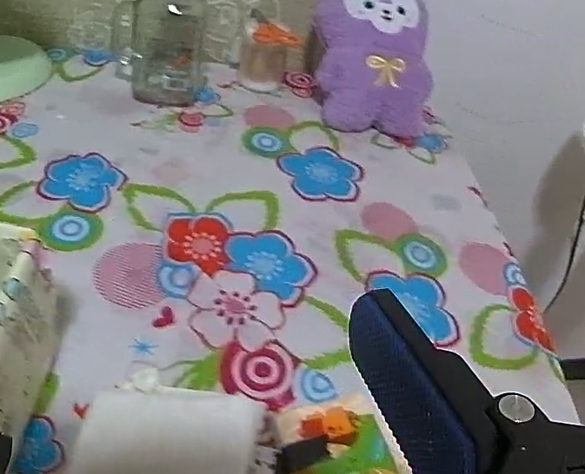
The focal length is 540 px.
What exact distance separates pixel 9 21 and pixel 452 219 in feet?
1.954

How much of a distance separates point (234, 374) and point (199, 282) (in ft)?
0.257

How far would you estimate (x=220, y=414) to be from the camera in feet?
0.789

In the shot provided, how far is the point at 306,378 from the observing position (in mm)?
327

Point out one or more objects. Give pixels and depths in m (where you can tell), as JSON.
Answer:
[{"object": "white rolled cloth", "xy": [160, 456], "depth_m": 0.228}, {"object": "purple plush rabbit", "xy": [373, 44], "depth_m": 0.547}, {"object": "glass jar", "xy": [168, 44]}, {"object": "tabletop", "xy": [142, 227], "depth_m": 0.399}]

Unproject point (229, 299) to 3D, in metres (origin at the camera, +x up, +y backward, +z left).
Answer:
(-0.042, -0.362, 0.042)

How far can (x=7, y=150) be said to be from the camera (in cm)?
43.7

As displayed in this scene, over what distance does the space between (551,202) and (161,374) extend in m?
0.796

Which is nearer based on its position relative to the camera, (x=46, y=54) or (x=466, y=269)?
(x=466, y=269)

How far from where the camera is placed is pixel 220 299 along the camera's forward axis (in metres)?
0.359

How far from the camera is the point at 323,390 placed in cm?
32.2

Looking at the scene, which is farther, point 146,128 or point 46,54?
point 46,54

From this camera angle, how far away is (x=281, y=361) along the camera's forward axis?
334mm

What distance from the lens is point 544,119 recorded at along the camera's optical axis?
76.9cm

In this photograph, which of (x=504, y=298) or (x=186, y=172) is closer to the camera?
(x=504, y=298)

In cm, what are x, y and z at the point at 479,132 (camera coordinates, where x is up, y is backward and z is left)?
(14.4, -77.4, -29.1)

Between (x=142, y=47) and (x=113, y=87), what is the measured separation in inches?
3.33

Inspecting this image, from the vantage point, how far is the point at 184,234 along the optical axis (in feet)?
1.330
